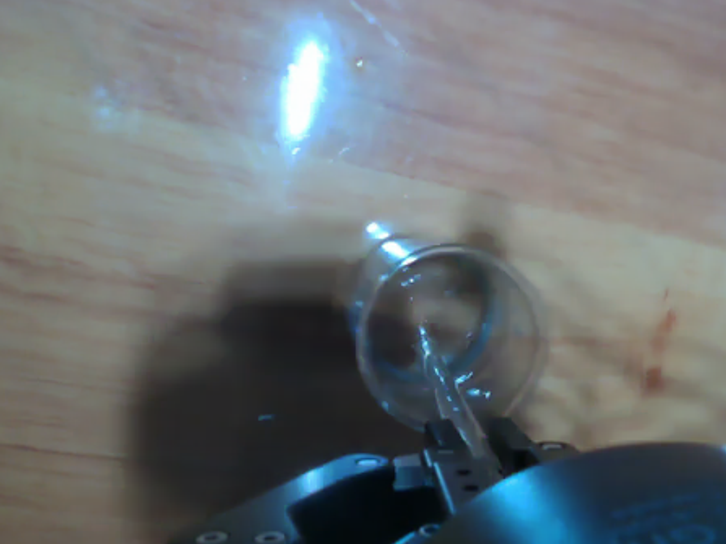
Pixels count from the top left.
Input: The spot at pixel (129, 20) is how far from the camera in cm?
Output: About 37.1 centimetres from the camera.
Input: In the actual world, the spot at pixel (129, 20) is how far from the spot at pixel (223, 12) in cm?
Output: It's about 4.8 centimetres.
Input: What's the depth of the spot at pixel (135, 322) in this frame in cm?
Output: Approximately 39.3 centimetres.
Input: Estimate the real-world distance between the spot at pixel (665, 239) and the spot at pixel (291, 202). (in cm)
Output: Around 20.8 centimetres, point to point.
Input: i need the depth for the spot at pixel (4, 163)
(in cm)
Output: It's 37.5 centimetres away.
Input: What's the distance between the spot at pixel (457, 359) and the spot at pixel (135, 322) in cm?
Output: Best guess: 17.5 centimetres.
